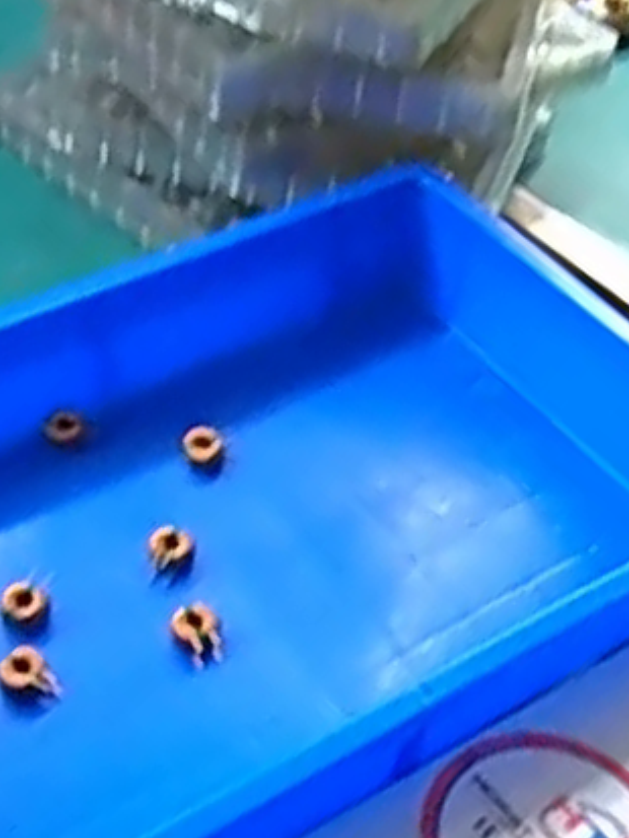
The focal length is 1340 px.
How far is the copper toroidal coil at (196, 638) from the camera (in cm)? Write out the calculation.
Edges: (196, 602), (196, 665)
Actual size ≈ 2.9 cm
Apparent size = 665 − 602 = 63 px
Depth = focal length × actual size ÷ apparent size = 1340 × 2.9 ÷ 63 = 61.7 cm
